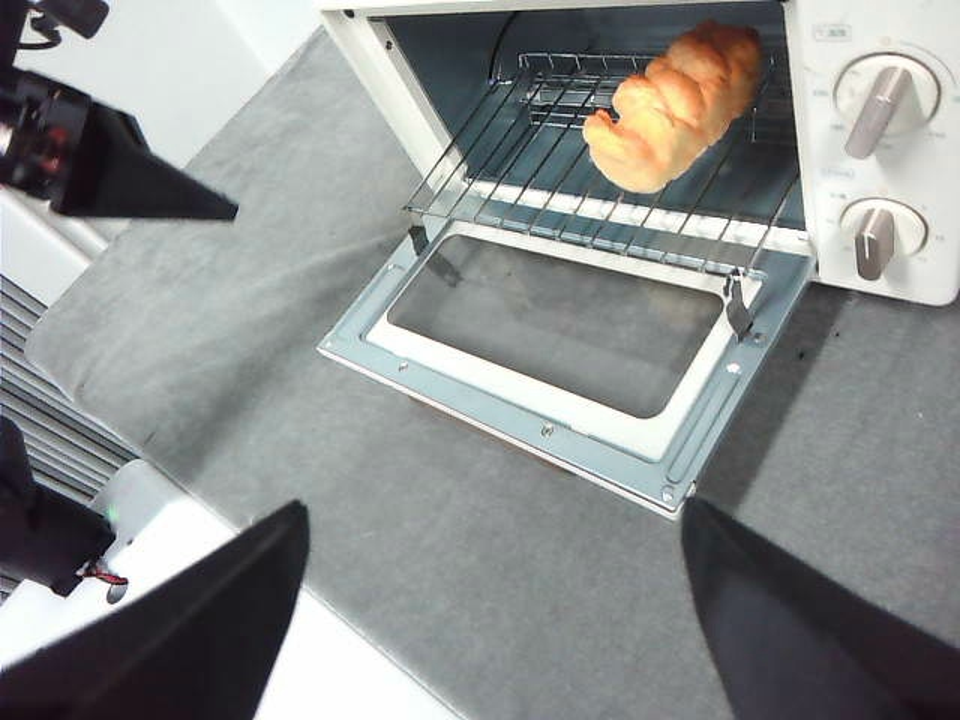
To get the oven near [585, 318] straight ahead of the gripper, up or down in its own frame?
down
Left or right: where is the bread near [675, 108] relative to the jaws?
right
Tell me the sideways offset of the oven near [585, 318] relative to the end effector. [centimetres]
right: 6.4 cm
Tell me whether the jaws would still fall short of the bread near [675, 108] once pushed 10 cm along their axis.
yep
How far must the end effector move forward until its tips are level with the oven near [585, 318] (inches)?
roughly 13.3 in
